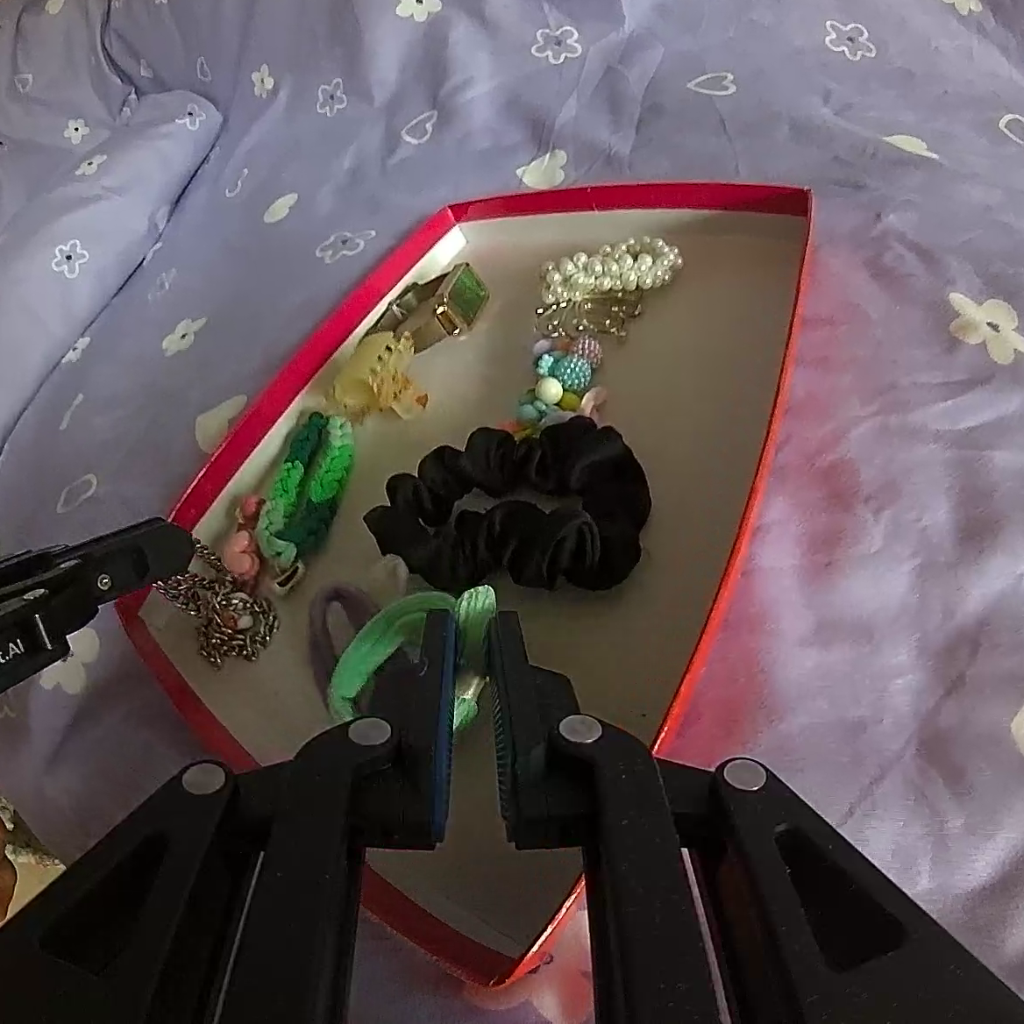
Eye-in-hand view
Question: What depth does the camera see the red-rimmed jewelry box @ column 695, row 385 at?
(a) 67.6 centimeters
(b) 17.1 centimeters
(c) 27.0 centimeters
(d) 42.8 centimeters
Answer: (b) 17.1 centimeters

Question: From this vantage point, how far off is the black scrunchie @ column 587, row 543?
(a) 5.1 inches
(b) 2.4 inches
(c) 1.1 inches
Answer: (a) 5.1 inches

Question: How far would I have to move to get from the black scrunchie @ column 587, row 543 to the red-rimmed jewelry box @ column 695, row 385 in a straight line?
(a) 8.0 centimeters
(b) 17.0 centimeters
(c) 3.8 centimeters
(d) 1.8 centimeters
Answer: (a) 8.0 centimeters

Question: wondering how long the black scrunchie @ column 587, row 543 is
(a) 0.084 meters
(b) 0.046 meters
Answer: (a) 0.084 meters

